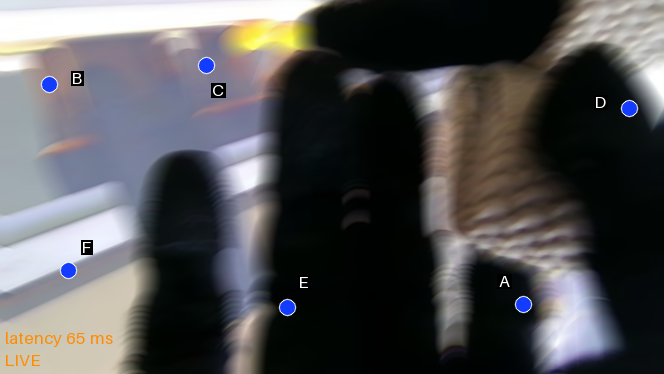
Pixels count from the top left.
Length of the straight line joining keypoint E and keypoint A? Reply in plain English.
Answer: Roughly 68mm.
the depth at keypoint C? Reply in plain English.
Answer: I'd estimate 387mm.
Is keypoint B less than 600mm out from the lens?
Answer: Yes
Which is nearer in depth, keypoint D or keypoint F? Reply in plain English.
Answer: I'd say keypoint D.
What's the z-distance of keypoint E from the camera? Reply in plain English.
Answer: Roughly 88mm.
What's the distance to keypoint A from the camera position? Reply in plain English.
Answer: 115mm.
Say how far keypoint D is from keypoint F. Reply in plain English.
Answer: It comes to 341mm.
